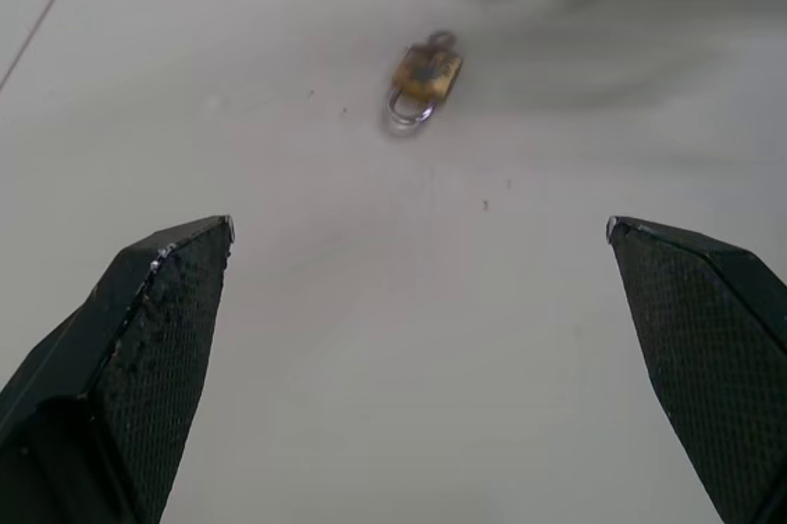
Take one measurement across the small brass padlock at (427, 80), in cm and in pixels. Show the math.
Actual size ≈ 2.3 cm
Edge pixels: (399, 66), (449, 91)
Apparent size = √((449 - 399)² + (91 - 66)²) = 56 px
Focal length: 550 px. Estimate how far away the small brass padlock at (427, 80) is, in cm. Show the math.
Depth = focal length · actual size / apparent size = 550 · 2.3 / 56 = 22.6 cm
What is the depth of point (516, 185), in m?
0.19
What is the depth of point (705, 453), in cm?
7.3
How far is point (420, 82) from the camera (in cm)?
21.0
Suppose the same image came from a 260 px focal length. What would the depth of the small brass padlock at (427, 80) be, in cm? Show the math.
Depth = focal length · actual size / apparent size = 260 · 2.3 / 56 = 10.7 cm
